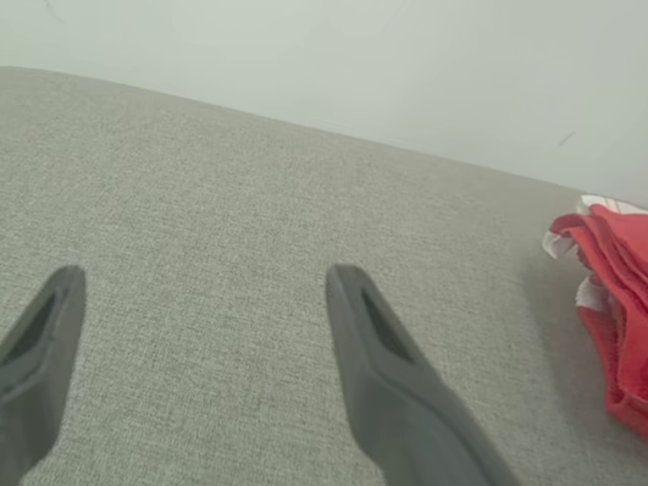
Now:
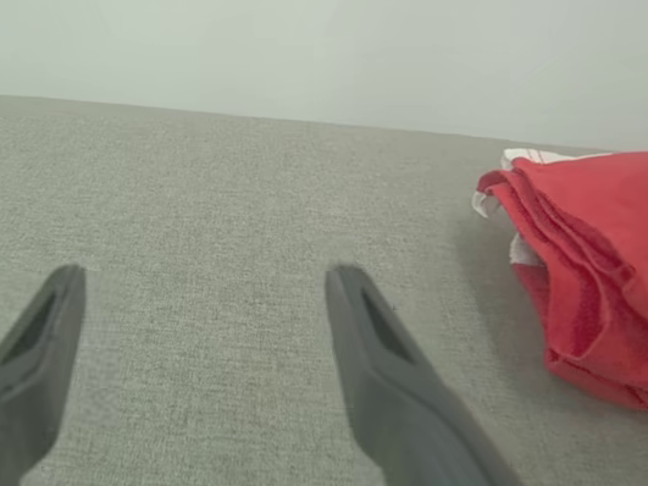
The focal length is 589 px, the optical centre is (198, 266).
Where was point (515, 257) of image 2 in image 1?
[581, 300]
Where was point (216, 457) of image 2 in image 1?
[285, 443]
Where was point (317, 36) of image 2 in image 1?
[396, 61]
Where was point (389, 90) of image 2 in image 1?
[459, 124]
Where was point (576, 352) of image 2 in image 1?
[645, 396]
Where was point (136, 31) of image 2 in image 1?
[219, 32]
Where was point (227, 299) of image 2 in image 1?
[302, 299]
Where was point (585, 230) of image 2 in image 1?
out of view
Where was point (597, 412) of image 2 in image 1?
out of view
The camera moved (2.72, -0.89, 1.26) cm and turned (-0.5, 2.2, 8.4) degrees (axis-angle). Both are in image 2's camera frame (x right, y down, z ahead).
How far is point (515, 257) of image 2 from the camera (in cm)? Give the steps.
Same point in image 1: (581, 300)
Lens distortion: too large to triangulate
Estimated depth ~ 29.9 cm
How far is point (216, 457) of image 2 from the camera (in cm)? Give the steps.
Same point in image 1: (285, 443)
Lens distortion: small
With the camera's turn undone = (285, 443) rotated by (0.5, -2.2, -8.4) degrees = (286, 424)
Disparity in x = 286 - 216 = 70 px
Pixels from centre = 286 - 198 = 88 px
Depth = (focal length * move right - pixels from centre * move ahead) / disparity = (589 * 2.72 - 88 * 1.26) / 70 = (1602.08 - 110.88) / 70 = 1491.2 / 70 = 21.3 cm
